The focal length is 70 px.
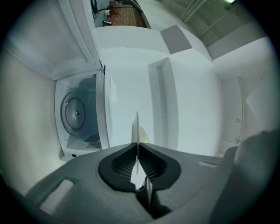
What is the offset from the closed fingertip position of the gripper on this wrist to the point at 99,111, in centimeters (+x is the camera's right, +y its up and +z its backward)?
(-14.0, 5.0, -9.1)

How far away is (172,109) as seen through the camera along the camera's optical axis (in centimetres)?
55.5

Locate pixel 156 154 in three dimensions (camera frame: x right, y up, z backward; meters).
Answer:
(0.020, -0.052, -0.069)

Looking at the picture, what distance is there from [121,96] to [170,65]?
1.690 feet

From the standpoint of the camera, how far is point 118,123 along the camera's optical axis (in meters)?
0.543

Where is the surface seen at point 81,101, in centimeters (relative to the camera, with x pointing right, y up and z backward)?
(-36.0, 6.0, -33.8)

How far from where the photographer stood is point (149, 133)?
1.978 ft

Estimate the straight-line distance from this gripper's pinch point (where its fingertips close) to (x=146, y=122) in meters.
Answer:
0.494

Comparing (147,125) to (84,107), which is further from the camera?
(147,125)

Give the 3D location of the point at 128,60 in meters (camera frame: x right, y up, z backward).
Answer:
(-0.102, 0.456, -0.511)

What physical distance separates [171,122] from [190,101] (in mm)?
264

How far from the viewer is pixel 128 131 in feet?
1.843

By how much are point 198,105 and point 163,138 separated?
51.1 cm

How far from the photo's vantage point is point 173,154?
6.2 cm

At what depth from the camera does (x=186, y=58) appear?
0.466m

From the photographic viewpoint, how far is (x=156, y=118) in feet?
2.027

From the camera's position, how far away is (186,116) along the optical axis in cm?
50.9

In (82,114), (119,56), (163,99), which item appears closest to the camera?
(82,114)

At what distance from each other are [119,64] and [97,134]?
61.8 cm

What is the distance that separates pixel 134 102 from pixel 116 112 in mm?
176

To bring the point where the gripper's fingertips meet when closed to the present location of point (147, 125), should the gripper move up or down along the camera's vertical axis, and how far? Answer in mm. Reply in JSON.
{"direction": "down", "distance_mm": 82}

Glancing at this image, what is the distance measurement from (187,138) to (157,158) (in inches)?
26.25

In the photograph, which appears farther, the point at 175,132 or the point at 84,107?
the point at 175,132

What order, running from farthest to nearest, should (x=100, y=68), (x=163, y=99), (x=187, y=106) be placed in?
1. (x=163, y=99)
2. (x=187, y=106)
3. (x=100, y=68)

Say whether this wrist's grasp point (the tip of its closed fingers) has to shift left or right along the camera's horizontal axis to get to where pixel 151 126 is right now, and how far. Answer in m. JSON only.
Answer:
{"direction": "right", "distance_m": 0.109}

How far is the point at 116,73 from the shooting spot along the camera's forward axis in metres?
0.538
